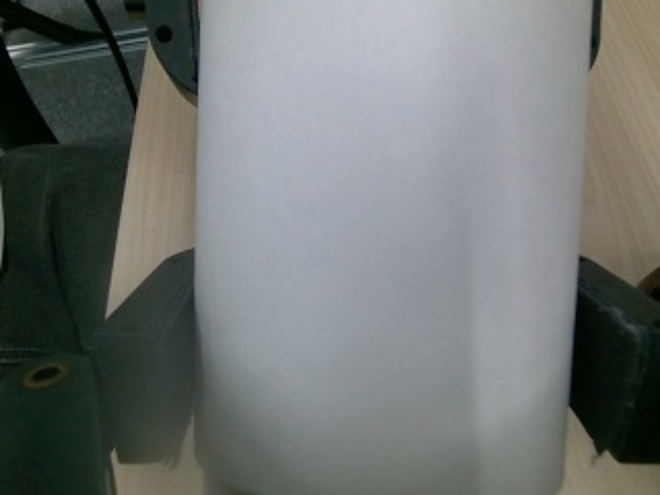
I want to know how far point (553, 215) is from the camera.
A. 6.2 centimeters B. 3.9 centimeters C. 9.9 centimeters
A. 6.2 centimeters
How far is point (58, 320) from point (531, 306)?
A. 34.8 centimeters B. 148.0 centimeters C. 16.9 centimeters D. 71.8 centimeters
A. 34.8 centimeters
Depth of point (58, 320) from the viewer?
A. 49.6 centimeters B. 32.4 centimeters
B. 32.4 centimeters
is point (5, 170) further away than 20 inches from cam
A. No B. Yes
A. No
